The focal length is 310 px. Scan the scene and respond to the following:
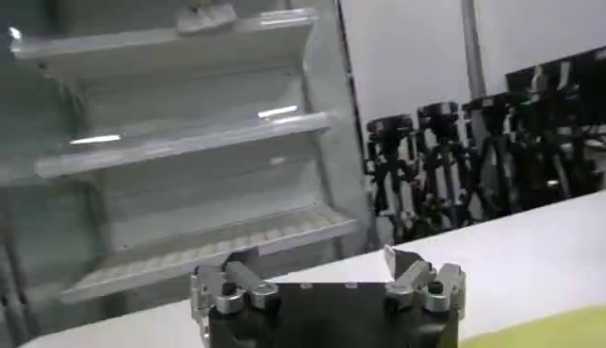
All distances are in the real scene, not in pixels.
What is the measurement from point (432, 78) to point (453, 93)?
158 millimetres

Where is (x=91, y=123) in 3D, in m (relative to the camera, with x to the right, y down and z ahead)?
(-0.765, -0.186, 1.130)

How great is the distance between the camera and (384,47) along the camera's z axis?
1.578 metres

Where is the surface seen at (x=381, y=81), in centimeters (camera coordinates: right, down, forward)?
(40.8, -47.3, 159.2)

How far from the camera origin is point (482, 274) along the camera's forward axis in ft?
1.475

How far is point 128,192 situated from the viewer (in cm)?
121.9

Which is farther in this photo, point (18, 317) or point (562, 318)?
point (18, 317)

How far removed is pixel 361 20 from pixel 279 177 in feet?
2.918

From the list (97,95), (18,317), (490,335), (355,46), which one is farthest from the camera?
(355,46)

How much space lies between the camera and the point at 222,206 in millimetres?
1295

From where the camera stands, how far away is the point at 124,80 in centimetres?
113.7

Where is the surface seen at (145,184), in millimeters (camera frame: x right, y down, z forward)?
(-617, 42, 1230)

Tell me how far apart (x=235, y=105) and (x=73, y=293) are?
0.814m

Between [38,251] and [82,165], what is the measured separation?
11.27 inches

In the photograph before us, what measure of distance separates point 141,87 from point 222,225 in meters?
0.607

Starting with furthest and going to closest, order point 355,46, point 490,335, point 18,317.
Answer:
point 355,46, point 18,317, point 490,335

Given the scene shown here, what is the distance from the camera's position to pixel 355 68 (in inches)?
60.93

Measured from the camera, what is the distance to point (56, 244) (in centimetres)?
98.0

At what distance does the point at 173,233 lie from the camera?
4.110 feet

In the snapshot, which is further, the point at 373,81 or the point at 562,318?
the point at 373,81

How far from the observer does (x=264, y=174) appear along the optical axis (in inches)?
52.13

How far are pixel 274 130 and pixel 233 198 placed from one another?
42.8 centimetres

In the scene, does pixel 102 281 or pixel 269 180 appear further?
pixel 269 180
